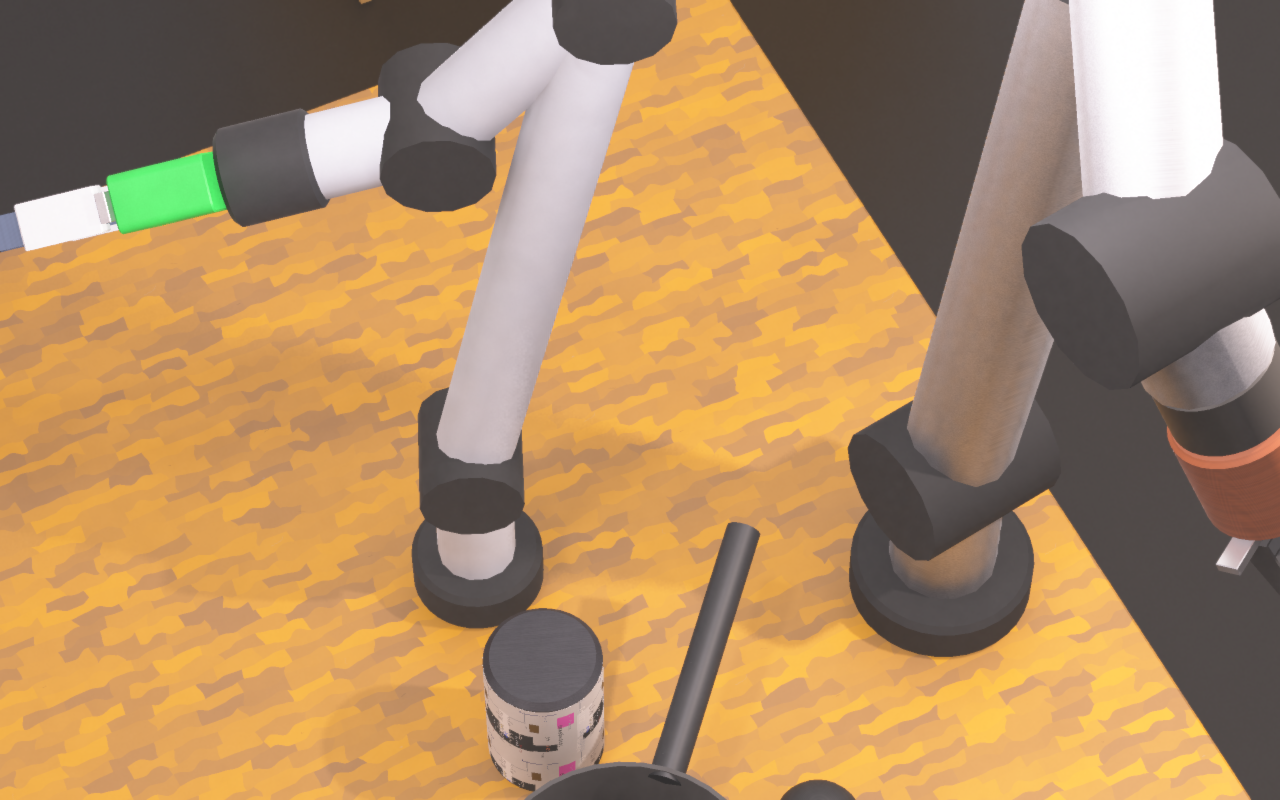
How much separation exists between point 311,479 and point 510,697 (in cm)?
29.2

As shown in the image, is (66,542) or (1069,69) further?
(66,542)

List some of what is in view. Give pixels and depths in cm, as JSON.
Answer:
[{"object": "can", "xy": [543, 696], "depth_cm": 229.3}]

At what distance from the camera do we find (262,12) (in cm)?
378.6

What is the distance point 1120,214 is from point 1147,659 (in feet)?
2.323

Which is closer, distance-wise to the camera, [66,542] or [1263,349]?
[1263,349]

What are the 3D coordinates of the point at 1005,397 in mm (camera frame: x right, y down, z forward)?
(214, -1, 2208)

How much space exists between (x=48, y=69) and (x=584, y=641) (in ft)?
5.266

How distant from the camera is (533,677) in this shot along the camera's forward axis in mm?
2301

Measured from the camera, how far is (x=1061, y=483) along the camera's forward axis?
11.357ft

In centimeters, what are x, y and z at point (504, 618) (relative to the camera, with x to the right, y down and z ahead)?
(-8.8, 14.2, 244.2)

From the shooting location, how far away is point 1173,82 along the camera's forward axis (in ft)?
5.868

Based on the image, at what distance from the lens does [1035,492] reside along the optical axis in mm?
2348

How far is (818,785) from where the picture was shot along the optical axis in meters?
2.323

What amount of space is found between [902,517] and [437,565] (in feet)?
1.025

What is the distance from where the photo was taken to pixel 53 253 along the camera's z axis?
262.3 centimetres

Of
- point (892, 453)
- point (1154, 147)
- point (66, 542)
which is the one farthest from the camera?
point (66, 542)

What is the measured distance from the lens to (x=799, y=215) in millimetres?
2641
